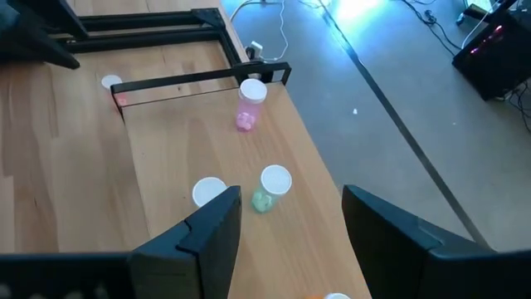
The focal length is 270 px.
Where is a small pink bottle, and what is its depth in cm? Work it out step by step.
Location: (253, 88)
Opposite edges: (238, 104), (260, 106)
Size in the image = sqrt((260 - 238)^2 + (106 - 104)^2) = 22 px
True size: about 2.2 cm
Depth = focal length * true size / size in the image = 270 * 2.2 / 22 = 27.0 cm
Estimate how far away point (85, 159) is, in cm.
39.9
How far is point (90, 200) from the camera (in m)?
0.374
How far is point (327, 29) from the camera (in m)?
2.112
